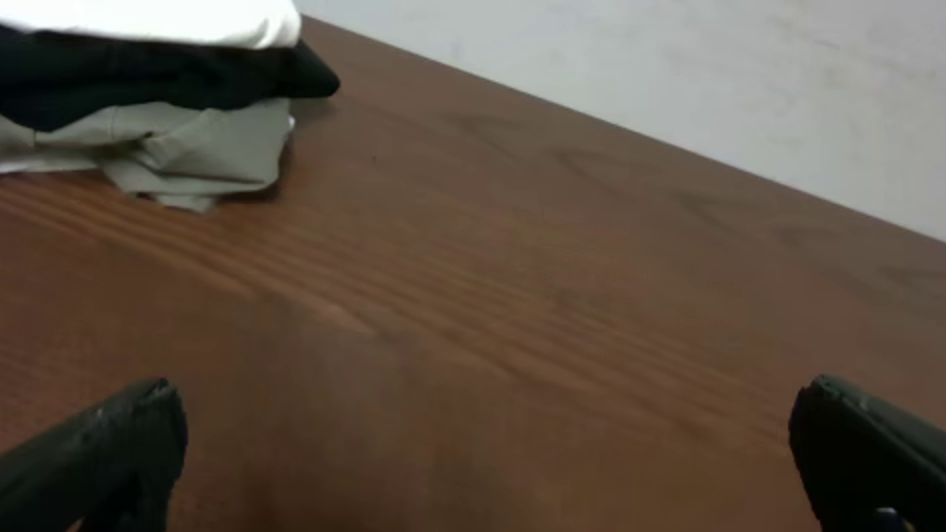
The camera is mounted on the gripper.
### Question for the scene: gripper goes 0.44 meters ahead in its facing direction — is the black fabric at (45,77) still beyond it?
No.

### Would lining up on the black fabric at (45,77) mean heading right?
No.

